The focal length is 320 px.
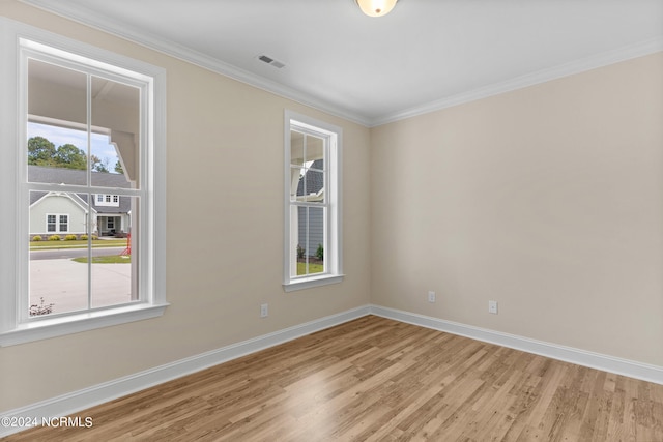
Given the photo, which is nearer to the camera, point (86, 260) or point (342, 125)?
point (86, 260)

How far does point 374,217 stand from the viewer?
15.1 ft

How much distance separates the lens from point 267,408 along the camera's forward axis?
2.21 m

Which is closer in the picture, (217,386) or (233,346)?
(217,386)

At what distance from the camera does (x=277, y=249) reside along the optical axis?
3420 millimetres

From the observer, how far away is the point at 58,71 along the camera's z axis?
2.26 metres

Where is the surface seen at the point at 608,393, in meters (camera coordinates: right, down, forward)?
(2.08, 1.30, 2.40)

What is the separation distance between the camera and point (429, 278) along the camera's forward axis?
398cm

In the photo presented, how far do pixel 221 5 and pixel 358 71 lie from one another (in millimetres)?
1400

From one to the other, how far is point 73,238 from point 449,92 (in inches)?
149

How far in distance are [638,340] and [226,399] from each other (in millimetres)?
3353

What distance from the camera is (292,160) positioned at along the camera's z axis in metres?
3.85

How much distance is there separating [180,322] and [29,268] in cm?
107

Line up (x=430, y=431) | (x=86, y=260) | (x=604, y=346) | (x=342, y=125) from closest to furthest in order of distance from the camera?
(x=430, y=431)
(x=86, y=260)
(x=604, y=346)
(x=342, y=125)

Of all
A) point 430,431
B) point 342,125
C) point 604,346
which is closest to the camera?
point 430,431

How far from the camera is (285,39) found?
259 centimetres

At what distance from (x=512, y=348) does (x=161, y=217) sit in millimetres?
3556

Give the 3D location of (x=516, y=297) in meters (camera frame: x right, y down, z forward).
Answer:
(1.91, 0.79, 3.30)

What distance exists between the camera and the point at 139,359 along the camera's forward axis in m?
2.45

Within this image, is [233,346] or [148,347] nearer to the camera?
[148,347]

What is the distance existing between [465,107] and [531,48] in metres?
0.99

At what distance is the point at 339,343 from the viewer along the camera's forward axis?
3.42 meters

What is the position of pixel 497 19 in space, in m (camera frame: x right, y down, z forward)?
(1.21, -1.47, 2.33)
